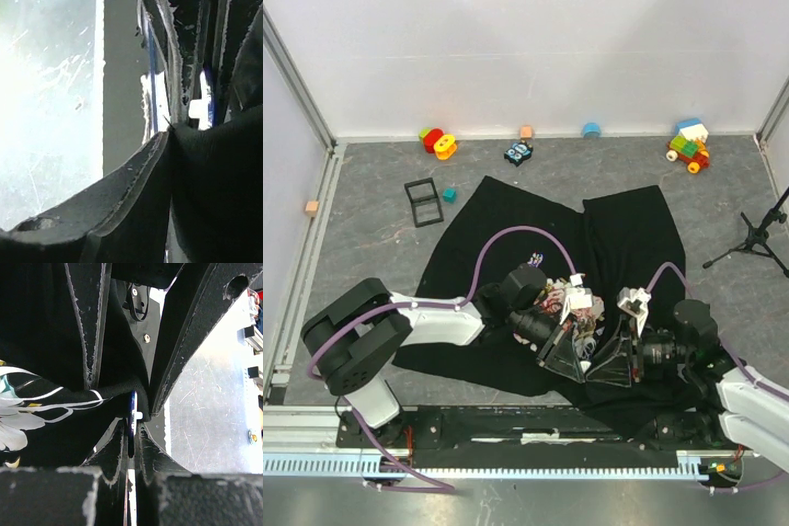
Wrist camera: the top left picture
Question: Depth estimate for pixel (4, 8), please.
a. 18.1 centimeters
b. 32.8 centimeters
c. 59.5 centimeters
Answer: c

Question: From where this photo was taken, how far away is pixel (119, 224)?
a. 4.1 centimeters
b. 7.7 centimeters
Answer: b

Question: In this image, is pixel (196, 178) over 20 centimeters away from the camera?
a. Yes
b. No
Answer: b

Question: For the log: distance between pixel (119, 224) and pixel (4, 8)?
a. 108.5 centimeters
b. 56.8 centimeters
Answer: b

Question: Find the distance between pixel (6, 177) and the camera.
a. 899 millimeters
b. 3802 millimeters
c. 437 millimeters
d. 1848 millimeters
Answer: c

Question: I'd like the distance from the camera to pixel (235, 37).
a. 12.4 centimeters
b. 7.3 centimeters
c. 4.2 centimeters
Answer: a

